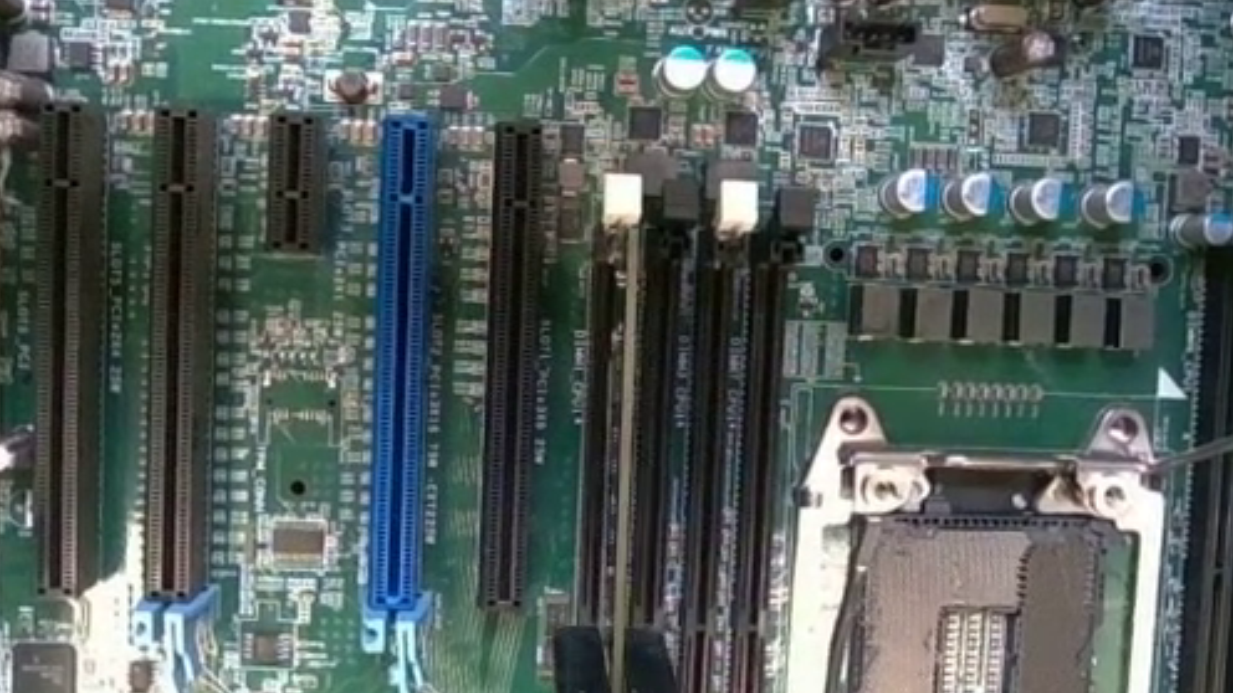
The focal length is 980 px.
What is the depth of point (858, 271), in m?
0.19
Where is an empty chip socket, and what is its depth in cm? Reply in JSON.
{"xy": [970, 619], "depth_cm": 19.4}
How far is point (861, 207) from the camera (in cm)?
19.1
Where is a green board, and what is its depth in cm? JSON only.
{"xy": [289, 450], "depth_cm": 18.7}
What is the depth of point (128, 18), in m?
0.18
